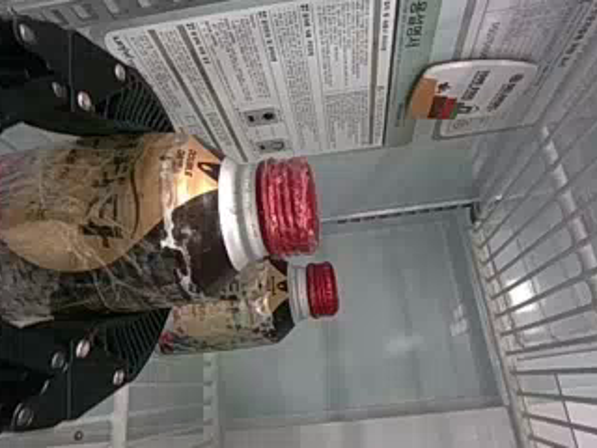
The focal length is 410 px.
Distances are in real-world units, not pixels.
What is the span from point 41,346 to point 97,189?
4.9 centimetres

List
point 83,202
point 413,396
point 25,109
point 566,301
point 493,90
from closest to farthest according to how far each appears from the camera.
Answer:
point 25,109
point 83,202
point 493,90
point 566,301
point 413,396

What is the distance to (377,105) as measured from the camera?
25.3 centimetres

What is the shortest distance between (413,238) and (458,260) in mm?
51

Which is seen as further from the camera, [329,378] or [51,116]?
[329,378]

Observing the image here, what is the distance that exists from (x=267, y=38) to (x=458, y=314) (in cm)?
32.7

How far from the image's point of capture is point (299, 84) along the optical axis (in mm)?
232

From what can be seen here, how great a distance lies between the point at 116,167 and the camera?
0.445 ft

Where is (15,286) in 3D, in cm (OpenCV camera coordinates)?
(-9.8, 2.2, 14.2)

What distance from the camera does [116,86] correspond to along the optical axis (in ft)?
0.463

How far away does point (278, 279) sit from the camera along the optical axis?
0.867 feet

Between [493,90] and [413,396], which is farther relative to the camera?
[413,396]

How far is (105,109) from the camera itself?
0.141 meters

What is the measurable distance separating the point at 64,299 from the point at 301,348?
302mm

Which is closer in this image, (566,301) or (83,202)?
(83,202)

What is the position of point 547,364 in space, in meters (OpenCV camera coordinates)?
(0.213, 0.121, 0.341)

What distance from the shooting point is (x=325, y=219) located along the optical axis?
0.415 meters

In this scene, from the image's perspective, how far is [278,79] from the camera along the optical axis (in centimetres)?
22.7

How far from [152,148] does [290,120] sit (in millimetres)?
140

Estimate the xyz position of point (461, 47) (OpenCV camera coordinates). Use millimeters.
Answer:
(87, -94, 213)

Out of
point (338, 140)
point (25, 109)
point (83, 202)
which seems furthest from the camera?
point (338, 140)

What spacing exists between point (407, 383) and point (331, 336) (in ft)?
0.281

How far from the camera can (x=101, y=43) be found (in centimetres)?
19.5
